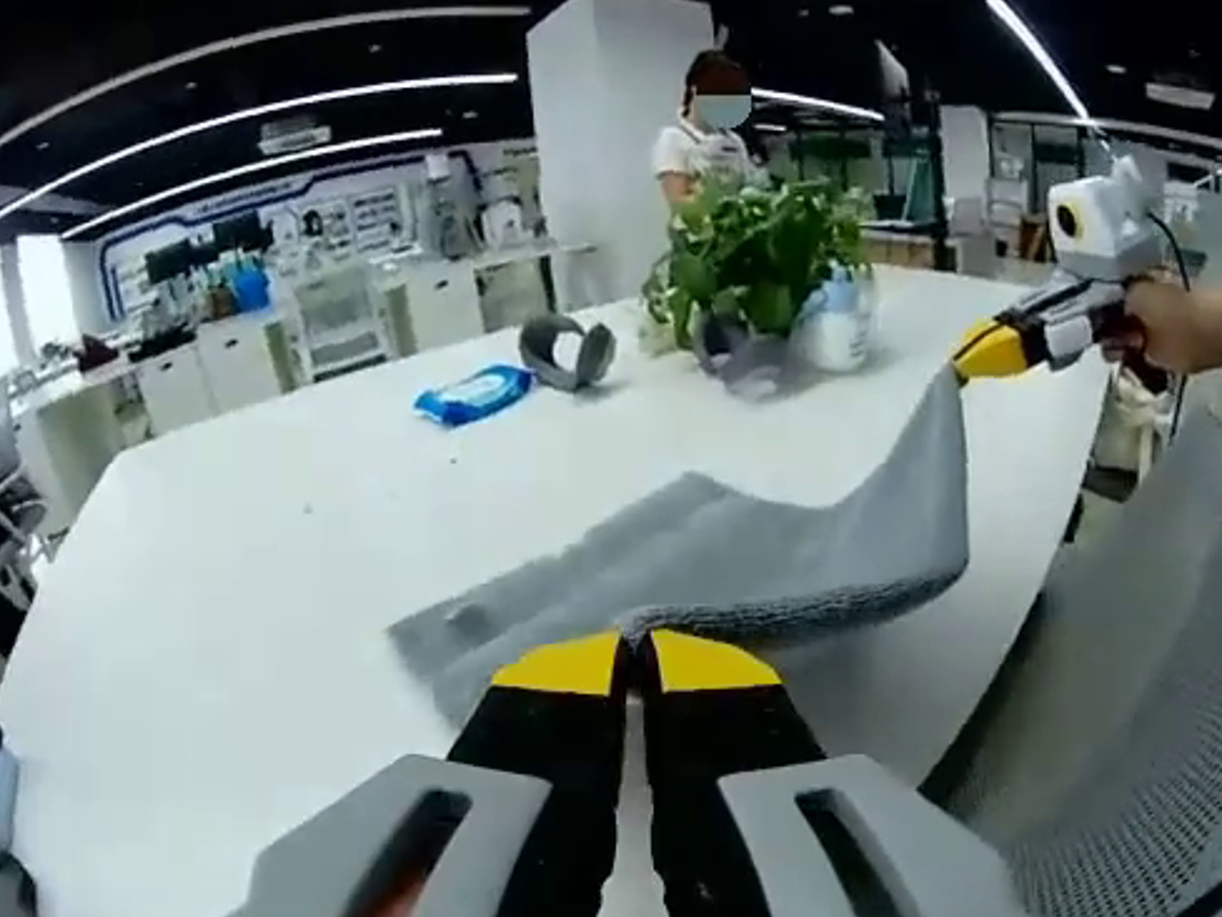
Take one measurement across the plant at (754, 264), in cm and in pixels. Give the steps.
Physical size ≈ 35.5 cm
Opposite edges: (659, 264), (865, 264)
Apparent size = 865 - 659 = 206 px
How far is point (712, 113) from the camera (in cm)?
169.4
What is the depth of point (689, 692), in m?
0.080
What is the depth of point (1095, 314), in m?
0.247
